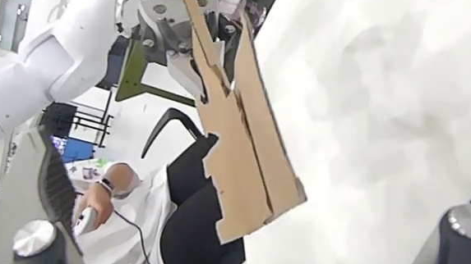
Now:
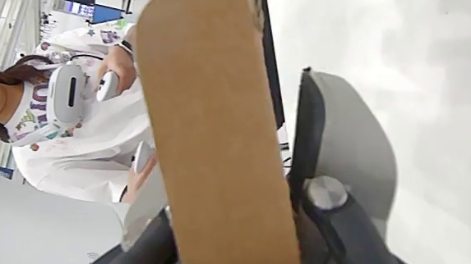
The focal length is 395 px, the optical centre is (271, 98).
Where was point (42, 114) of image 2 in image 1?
hidden
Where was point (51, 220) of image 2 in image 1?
out of view
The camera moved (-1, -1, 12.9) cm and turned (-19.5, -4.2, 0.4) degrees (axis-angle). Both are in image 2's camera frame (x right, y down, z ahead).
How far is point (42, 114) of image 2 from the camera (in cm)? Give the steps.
Match in image 1: hidden, so can't triangulate
Depth by eye ≈ 91.6 cm
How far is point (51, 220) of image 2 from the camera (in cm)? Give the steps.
Match in image 1: out of view, so can't triangulate
Depth by eye ≈ 43.9 cm
